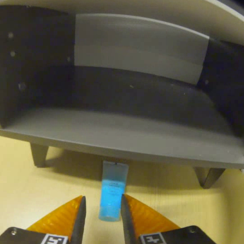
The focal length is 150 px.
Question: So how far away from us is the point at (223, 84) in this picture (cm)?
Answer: Around 24.7 cm

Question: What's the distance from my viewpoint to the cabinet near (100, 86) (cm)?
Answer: Around 25.1 cm

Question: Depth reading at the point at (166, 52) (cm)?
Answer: Around 32.4 cm

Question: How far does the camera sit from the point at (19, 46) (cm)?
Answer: Around 13.4 cm

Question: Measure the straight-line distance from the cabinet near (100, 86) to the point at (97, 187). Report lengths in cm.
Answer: Around 19.2 cm

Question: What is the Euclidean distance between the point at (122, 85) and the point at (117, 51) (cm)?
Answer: Around 14.8 cm

